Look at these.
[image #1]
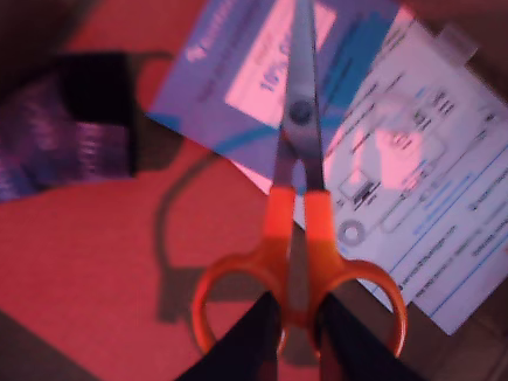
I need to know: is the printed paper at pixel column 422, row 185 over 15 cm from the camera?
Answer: Yes
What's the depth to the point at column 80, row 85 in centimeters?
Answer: 17.8 cm
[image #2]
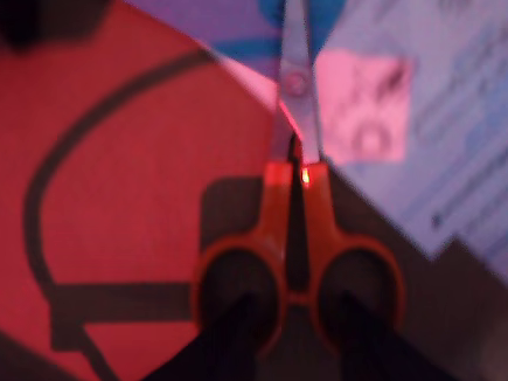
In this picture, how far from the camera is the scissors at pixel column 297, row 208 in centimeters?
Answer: 13.0 cm
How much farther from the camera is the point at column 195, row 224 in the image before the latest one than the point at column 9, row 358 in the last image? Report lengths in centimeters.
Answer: 5.4 cm
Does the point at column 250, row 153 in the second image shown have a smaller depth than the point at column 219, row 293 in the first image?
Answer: Yes
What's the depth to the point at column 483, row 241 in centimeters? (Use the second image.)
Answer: 13.0 cm
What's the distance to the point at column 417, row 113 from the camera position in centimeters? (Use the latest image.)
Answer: 12.5 cm
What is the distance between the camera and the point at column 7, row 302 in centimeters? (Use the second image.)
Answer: 13.9 cm
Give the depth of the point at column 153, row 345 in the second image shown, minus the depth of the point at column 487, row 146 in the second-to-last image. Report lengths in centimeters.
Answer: -5.2 cm
